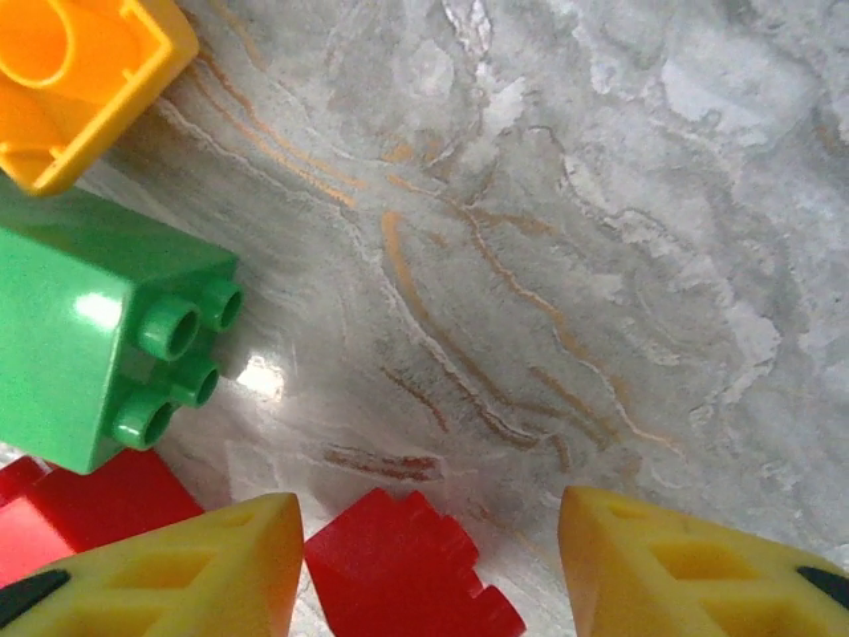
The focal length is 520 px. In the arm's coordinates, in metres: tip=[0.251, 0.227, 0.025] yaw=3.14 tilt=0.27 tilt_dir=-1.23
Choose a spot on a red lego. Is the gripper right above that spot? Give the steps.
Red lego: at (405, 571)
Where the gripper would land: (434, 496)
Error right in the picture ≈ -0.005 m
Error up in the picture ≈ -0.009 m
Picture right, in the arm's axes = (cos(yaw), sin(yaw)) = (cos(3.14), sin(3.14)) = (-1.000, 0.002)
Picture up, in the arm's axes = (-sin(yaw), cos(yaw)) = (-0.002, -1.000)
Move = error right * picture right + error up * picture up = -0.005 * (-1.000, 0.002) + (-0.009) * (-0.002, -1.000) = (0.005, 0.009) m
Target = tip + move = (0.251, 0.227) + (0.005, 0.009) = (0.256, 0.236) m
Length of the move = sqrt(0.005^2 + 0.009^2) = 0.010 m
Lined up (within 0.02 m)? 0.010 < 0.02, so yes
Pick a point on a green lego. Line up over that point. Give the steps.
Green lego: at (100, 344)
Where the gripper would land: (434, 496)
Error right in the picture ≈ -0.043 m
Error up in the picture ≈ 0.037 m
Picture right, in the arm's axes = (cos(yaw), sin(yaw)) = (cos(3.14), sin(3.14)) = (-1.000, 0.002)
Picture up, in the arm's axes = (-sin(yaw), cos(yaw)) = (-0.002, -1.000)
Move = error right * picture right + error up * picture up = -0.043 * (-1.000, 0.002) + 0.037 * (-0.002, -1.000) = (0.043, -0.037) m
Target = tip + move = (0.251, 0.227) + (0.043, -0.037) = (0.294, 0.190) m
Length of the move = sqrt(0.043^2 + (-0.037)^2) = 0.057 m
Already lined up (within 0.02 m)? 0.057 >= 0.02, so no
